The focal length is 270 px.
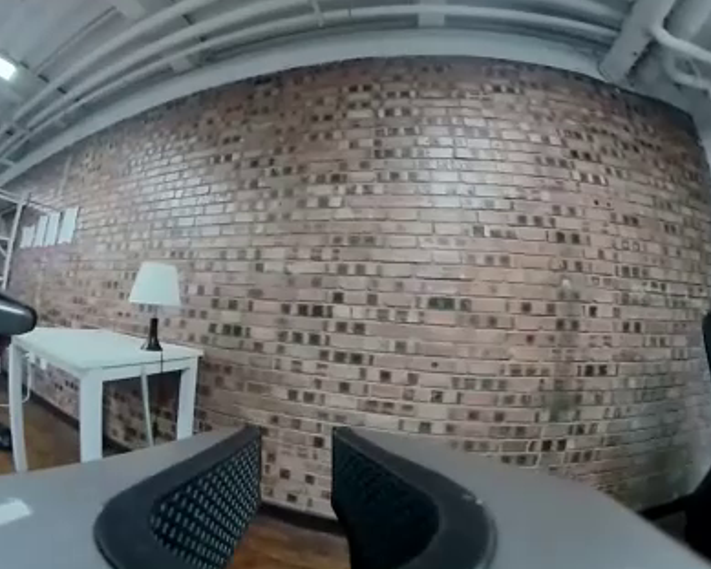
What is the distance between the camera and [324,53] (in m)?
1.346

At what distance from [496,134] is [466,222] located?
0.488 metres

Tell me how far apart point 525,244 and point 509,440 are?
78.2 cm

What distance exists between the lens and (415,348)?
3.511 ft

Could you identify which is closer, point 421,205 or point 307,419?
point 307,419

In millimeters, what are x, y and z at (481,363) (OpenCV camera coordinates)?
(498, 299, 1042)

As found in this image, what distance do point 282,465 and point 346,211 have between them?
1.141m

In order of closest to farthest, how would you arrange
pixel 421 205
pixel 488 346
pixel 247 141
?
pixel 488 346
pixel 421 205
pixel 247 141

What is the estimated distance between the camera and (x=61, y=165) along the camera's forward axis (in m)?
1.512

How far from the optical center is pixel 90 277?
1269 millimetres

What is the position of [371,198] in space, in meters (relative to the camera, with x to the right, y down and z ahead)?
(0.077, -0.370, 1.180)

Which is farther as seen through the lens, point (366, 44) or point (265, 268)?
point (366, 44)

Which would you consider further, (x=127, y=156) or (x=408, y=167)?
(x=127, y=156)

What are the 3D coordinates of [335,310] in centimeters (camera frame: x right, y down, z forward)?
(-8.0, 10.4, 111.8)

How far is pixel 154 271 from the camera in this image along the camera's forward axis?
0.893 m

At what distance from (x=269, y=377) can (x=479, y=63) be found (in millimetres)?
1929

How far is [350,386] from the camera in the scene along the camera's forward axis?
3.491 ft

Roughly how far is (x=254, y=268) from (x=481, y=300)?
3.158 feet

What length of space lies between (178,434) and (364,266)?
113.3 centimetres

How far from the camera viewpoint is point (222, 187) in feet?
4.133

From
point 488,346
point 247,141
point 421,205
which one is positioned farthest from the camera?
point 247,141

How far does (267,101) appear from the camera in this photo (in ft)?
4.357

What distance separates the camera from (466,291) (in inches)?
42.85
